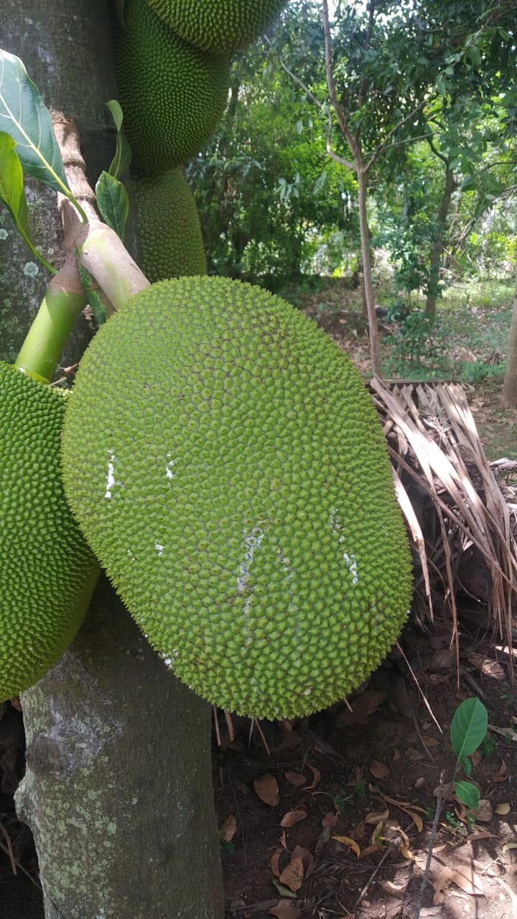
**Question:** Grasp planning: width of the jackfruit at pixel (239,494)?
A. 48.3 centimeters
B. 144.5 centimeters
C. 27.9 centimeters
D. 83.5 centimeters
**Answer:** C

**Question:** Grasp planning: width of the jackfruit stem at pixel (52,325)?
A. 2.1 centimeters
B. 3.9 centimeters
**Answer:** B

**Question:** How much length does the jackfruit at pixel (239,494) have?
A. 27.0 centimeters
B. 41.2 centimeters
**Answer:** B

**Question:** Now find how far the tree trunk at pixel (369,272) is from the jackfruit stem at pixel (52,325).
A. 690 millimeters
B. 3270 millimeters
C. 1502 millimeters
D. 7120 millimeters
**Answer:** B

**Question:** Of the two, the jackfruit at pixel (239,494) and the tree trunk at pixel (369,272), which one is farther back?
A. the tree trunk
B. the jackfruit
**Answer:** A

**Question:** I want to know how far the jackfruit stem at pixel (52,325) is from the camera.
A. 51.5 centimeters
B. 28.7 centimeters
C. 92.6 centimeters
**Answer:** C

